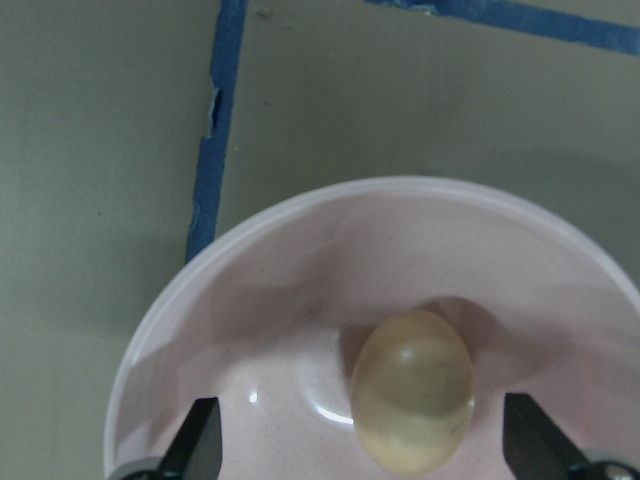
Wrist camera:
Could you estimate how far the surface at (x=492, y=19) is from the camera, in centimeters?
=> ~17.1 centimeters
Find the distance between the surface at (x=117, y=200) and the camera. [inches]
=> ~6.9 inches
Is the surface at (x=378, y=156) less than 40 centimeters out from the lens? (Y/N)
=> Y
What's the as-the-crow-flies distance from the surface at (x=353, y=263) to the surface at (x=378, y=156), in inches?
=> ~1.7 inches
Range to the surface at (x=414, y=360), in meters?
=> ~0.152 meters
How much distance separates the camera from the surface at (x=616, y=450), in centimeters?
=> ~13.7 centimeters
